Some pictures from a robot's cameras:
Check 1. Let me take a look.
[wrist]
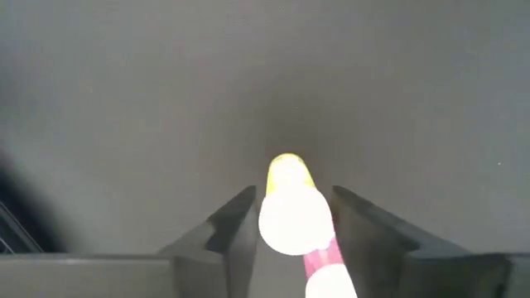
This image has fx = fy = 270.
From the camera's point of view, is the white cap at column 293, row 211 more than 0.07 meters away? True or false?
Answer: True
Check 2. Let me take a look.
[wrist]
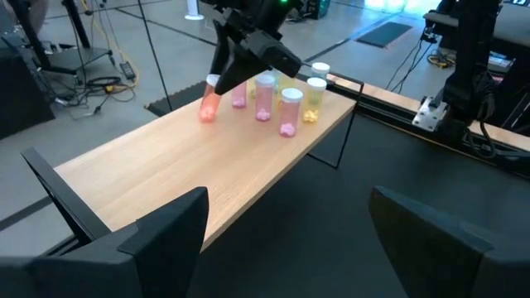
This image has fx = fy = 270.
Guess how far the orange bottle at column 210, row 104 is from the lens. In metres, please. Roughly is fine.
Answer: 0.39 meters
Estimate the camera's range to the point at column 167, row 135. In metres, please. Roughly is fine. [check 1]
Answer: 0.16 meters
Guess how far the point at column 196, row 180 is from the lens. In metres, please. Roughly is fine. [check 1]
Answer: 0.16 meters
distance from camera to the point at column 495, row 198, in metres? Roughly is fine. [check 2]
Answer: 0.49 meters
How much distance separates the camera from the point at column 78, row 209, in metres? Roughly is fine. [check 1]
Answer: 0.17 meters
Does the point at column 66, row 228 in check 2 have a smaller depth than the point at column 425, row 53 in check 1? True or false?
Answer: False
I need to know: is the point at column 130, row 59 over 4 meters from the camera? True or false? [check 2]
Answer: False
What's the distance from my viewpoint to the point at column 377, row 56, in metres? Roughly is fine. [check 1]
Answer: 0.14 meters
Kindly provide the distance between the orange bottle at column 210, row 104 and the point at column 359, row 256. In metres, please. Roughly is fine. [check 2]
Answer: 0.31 meters
